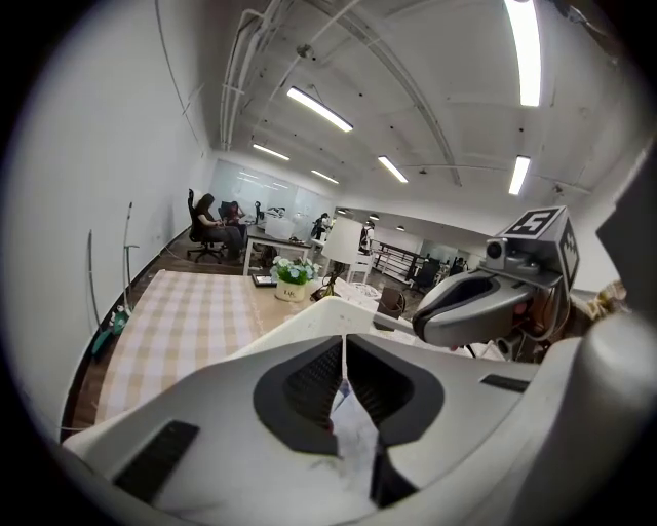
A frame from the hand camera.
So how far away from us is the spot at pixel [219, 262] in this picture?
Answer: 223.9 centimeters
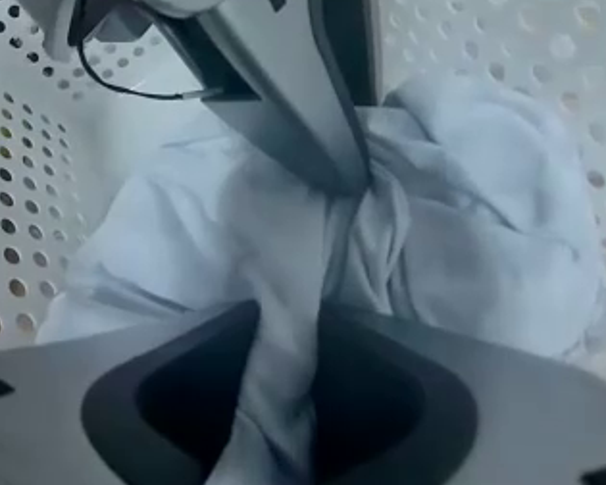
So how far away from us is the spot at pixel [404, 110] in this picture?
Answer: 11.4 centimeters
